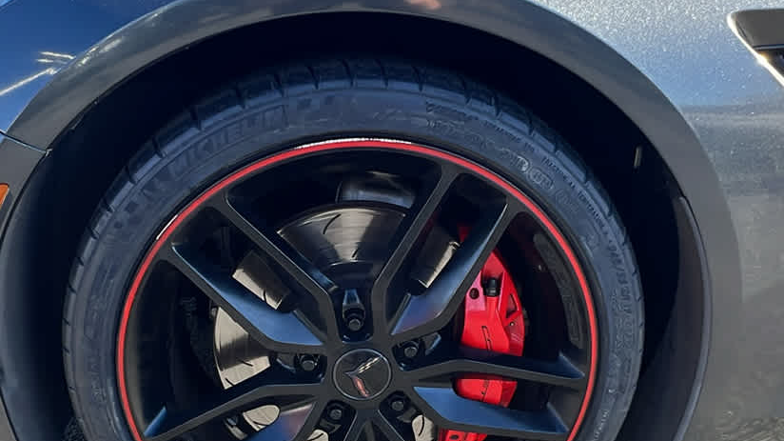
Q: What's the z-distance of the black tire near x=329, y=119 from the camera?
Options: 5.0 inches | 19.5 inches | 38.6 inches | 9.8 inches
A: 38.6 inches
Q: What depth would a depth sensor at the camera report for the car front wheel near x=354, y=325?
Options: 86.0 inches | 42.4 inches
A: 42.4 inches
Q: Tell me how far into the scene the red brake caliper sits, measured from the camera.
Options: 18.9 inches | 71.4 inches | 45.8 inches | 29.4 inches
A: 45.8 inches
Q: Identify the one closer to the camera: the brake rotor or pixel x=112, y=29.
Options: pixel x=112, y=29 | the brake rotor
A: pixel x=112, y=29
Q: What is the true 3D distance from the brake rotor near x=347, y=267 to the red brake caliper near x=486, y=334?
Options: 21.2 inches | 12.6 inches | 7.4 inches
A: 7.4 inches
